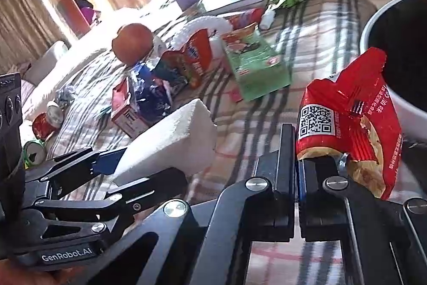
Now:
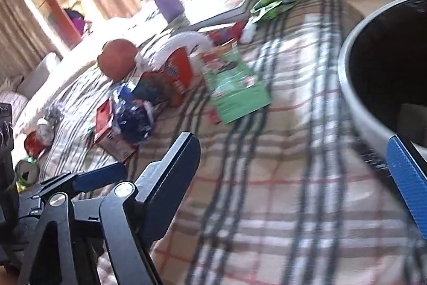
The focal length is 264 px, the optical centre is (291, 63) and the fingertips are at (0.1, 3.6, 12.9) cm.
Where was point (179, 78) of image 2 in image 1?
[199, 60]
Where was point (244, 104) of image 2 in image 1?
[266, 83]
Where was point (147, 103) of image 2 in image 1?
[166, 83]
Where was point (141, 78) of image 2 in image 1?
[161, 58]
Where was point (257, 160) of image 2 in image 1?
[278, 135]
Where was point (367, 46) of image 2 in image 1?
[384, 33]
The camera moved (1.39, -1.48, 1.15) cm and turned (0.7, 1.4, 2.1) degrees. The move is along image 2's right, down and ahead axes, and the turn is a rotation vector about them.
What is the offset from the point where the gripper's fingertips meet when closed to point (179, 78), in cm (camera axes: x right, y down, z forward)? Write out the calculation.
Same point in image 1: (199, 60)
Lens distortion: too large to triangulate
Estimated depth ≈ 31.1 cm
Right of the camera ≈ -14.1 cm
Down from the camera ≈ 1.9 cm
Offset = (right, down, depth) − fingertips = (-14.1, 1.9, 31.1) − (0.1, 3.6, 12.9) = (-14.2, -1.7, 18.2) cm
If I closed now, would that point be between the fingertips? no
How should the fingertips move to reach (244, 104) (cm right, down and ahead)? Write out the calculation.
Same point in image 1: (266, 83)
Lens distortion: small
Without the rotation = (266, 83) rotated by (-0.7, -1.4, -2.1) degrees = (260, 87)
Parallax in y = 87 − 104 = -17 px
Pixels from centre = 87 − 63 = 24 px
Depth = (focal length × move down − pixels from centre × move ahead) / parallax = (264 × (-1.48) − 24 × 1.15) / (-17) = (-390.72 − 27.6) / (-17) = -418.32 / (-17) = 24.6 cm
Right of the camera = (x − centre x) × depth / focal length = (244 − 291) × 24.6 / 264 = -4.4 cm
Down from the camera = (y − centre y) × depth / focal length = (104 − 63) × 24.6 / 264 = 3.8 cm
Offset = (right, down, depth) − fingertips = (-4.4, 3.8, 24.6) − (0.1, 3.6, 12.9) = (-4.5, 0.2, 11.7) cm
If I closed now, would that point be between the fingertips? no
